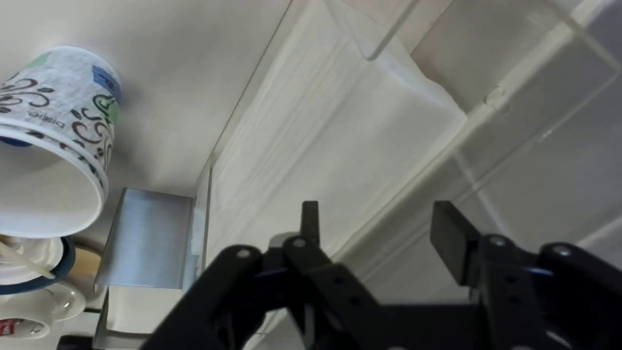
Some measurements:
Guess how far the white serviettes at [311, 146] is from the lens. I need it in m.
0.192 metres
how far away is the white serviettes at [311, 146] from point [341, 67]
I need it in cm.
4.4 centimetres
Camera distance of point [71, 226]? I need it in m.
0.232 metres
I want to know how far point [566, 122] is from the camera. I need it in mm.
194 millimetres
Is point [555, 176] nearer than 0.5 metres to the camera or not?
yes
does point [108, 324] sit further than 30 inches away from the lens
no
